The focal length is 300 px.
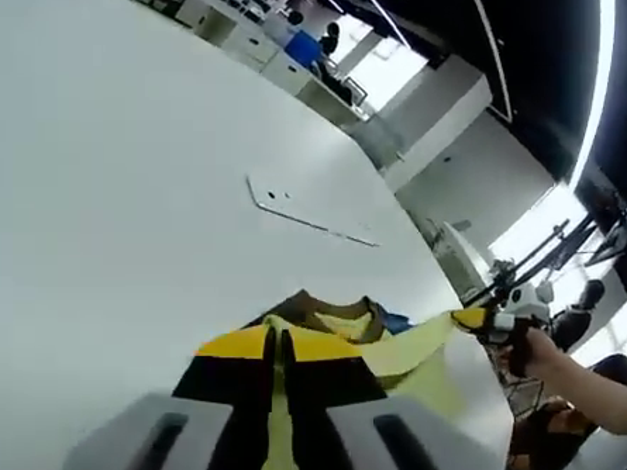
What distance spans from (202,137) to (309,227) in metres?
0.172

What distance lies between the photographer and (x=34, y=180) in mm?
126

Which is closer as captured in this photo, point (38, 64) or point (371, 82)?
point (38, 64)

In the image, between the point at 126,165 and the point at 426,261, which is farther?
the point at 426,261

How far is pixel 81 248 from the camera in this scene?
137 millimetres

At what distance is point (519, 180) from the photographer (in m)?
3.897

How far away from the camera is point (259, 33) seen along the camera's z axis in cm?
182.5

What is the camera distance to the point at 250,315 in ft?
0.701

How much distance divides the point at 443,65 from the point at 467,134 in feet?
4.269

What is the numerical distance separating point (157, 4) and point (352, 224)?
4.567 metres

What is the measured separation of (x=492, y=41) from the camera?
2.456 metres

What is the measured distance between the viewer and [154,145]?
0.802ft

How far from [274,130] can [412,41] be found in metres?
5.942

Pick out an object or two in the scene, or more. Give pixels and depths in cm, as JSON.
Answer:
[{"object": "large white table", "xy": [21, 182], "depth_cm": 11.8}, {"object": "thin white flat strip", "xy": [310, 214], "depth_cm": 39.5}]

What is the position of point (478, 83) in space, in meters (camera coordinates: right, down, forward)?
(2.466, -2.056, 3.393)

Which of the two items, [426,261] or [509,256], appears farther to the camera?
[509,256]

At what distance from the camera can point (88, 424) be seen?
0.287 ft

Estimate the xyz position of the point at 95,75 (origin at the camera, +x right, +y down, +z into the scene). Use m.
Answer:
(-0.238, -0.173, 0.225)
